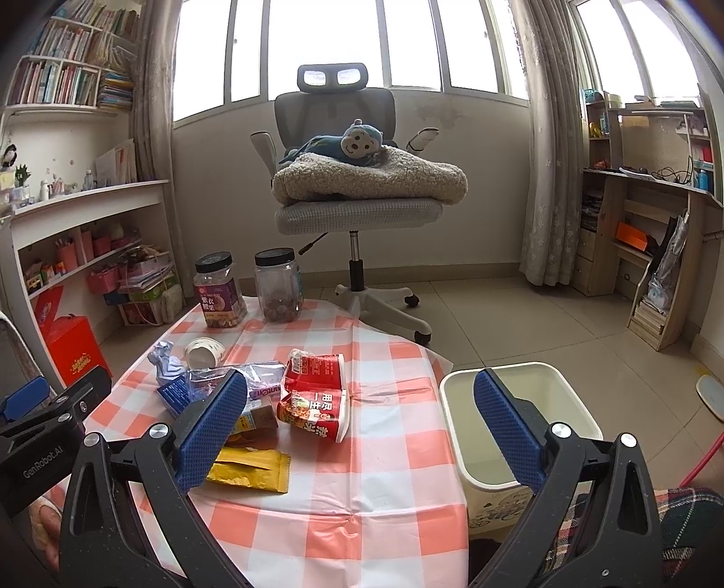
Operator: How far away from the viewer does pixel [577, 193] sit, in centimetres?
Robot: Around 108.9 centimetres
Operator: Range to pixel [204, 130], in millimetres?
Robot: Around 1192 millimetres
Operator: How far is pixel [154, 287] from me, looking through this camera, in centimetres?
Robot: Around 115.9 centimetres
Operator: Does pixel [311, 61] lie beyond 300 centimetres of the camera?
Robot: No
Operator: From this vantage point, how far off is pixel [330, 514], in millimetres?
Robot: Around 229 millimetres
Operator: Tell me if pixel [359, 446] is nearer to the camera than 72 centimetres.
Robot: Yes
